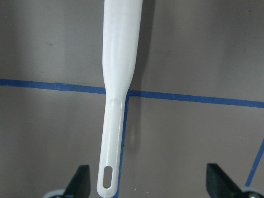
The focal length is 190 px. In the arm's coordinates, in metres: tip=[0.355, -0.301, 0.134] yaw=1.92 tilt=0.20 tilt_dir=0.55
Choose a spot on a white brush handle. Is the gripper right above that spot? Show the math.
White brush handle: pixel (117, 82)
Going straight down, the gripper lands at: (137, 112)
Offset right in the image ≈ -0.026 m
Offset up in the image ≈ 0.058 m
Image right, in the arm's axes = (cos(yaw), sin(yaw)) = (cos(1.92), sin(1.92)) = (-0.342, 0.940)
Image up, in the arm's axes = (-sin(yaw), cos(yaw)) = (-0.940, -0.342)
Move = offset right × image right + offset up × image up = -0.026 × (-0.342, 0.940) + 0.058 × (-0.940, -0.342) = (-0.046, -0.044) m
Target = tip + move = (0.355, -0.301) + (-0.046, -0.044) = (0.309, -0.345) m
Distance to move = √((-0.046)² + (-0.044)²) = 0.064 m
Lined up (within 0.02 m)? 0.064 ≥ 0.02, so no
